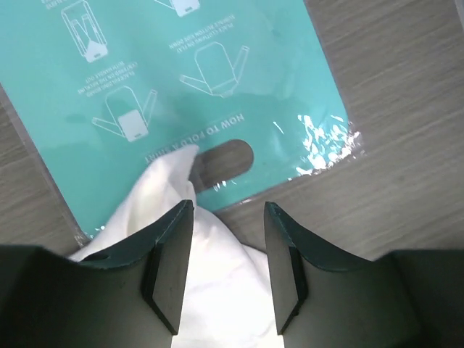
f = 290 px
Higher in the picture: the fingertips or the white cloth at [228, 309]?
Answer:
The fingertips.
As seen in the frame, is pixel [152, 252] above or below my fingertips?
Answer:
Below.
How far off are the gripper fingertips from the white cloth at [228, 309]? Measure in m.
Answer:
0.154 m.
